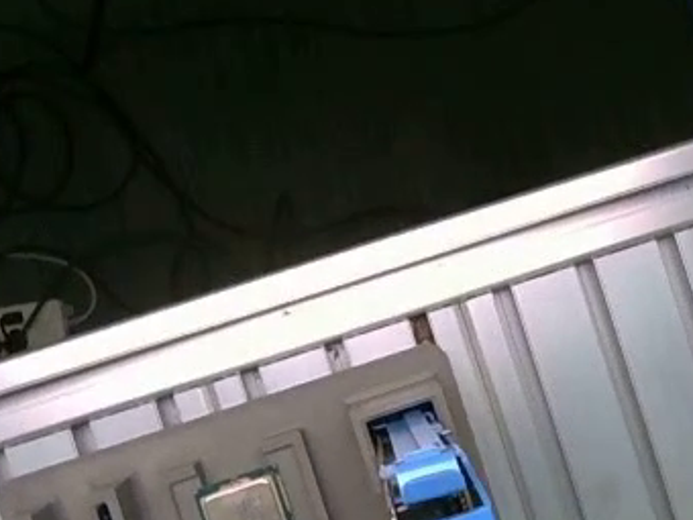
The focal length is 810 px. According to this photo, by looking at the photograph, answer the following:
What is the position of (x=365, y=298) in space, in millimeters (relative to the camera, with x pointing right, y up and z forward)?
(9, -18, 368)

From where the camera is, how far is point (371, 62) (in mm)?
1224

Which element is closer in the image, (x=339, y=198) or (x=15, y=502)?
(x=15, y=502)

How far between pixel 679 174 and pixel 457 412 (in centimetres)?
15.1

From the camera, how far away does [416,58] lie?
48.16 inches

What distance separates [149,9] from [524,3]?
1.862 feet

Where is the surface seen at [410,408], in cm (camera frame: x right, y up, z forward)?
(2.6, -6.0, 32.5)

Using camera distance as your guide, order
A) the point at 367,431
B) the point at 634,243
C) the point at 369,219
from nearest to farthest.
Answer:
1. the point at 367,431
2. the point at 634,243
3. the point at 369,219

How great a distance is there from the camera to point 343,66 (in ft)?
4.018

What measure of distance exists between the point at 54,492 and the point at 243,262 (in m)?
0.858

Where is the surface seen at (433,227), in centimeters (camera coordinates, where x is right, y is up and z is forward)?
(4.0, 1.5, 36.8)

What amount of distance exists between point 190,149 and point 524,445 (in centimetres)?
95.0

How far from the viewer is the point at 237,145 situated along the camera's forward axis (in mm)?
1221

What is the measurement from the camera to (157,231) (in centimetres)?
121.8

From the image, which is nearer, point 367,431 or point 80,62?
point 367,431

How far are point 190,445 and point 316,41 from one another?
962mm

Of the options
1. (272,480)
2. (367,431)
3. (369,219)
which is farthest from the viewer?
(369,219)

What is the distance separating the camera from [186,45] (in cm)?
123.1

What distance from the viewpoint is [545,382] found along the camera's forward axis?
36.3 centimetres

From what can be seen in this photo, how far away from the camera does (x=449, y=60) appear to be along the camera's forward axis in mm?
1223

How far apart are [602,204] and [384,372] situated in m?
0.127

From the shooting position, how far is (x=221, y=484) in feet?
1.135

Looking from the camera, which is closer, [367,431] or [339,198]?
[367,431]
